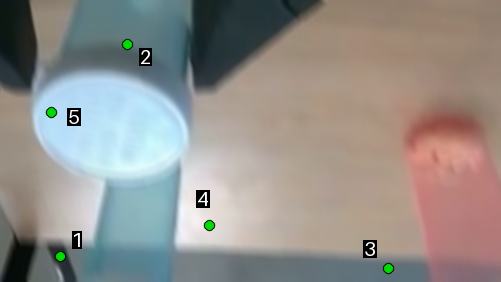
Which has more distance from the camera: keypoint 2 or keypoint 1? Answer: Keypoint 1.
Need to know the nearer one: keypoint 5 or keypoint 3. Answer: Keypoint 5.
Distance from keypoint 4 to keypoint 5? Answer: Approximately 137 millimeters.
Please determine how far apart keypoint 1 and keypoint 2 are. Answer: Approximately 2294 millimeters.
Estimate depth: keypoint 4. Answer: Approximately 221 millimeters.
